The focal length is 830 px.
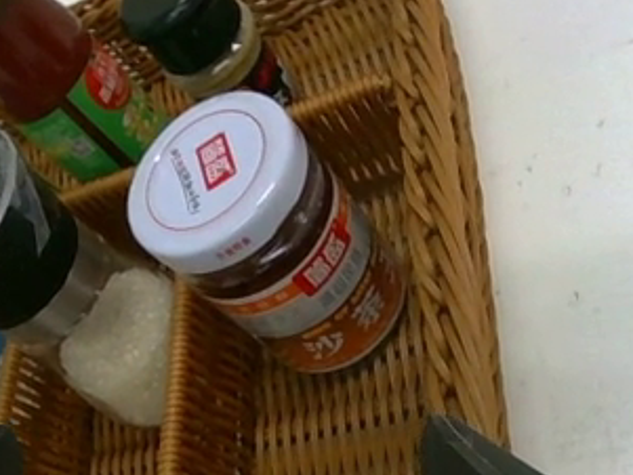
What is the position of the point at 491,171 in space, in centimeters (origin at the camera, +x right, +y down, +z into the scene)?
(6.8, -2.5, 33.8)

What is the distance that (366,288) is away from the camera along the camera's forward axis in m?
0.286

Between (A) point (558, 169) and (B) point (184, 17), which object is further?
(A) point (558, 169)

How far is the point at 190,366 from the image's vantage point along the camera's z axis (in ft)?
0.939

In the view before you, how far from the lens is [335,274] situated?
0.887 ft

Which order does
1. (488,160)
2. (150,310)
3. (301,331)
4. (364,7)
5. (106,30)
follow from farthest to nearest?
(106,30)
(364,7)
(488,160)
(150,310)
(301,331)

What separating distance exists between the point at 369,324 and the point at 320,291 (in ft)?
0.105

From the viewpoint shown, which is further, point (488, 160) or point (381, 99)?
point (488, 160)

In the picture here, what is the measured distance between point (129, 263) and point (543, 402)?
15.6 centimetres

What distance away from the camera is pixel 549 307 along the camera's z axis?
29.7 cm

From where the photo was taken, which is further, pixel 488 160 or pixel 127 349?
pixel 488 160

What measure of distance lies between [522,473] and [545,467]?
170mm

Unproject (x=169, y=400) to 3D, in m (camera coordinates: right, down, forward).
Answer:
(-0.050, 0.056, 0.276)

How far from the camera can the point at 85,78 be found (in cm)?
34.3

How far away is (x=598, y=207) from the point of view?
0.308 m

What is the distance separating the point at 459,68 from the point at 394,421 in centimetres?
15.6

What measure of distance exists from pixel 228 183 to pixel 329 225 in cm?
3.5

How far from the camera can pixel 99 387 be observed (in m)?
0.305

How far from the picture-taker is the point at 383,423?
0.292 metres

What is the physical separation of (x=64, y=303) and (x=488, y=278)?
0.151 meters

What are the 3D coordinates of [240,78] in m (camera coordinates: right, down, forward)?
(-0.029, -0.059, 0.319)

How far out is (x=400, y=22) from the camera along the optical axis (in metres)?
0.315

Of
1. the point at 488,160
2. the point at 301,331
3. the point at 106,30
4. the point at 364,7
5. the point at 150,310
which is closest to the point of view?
the point at 301,331
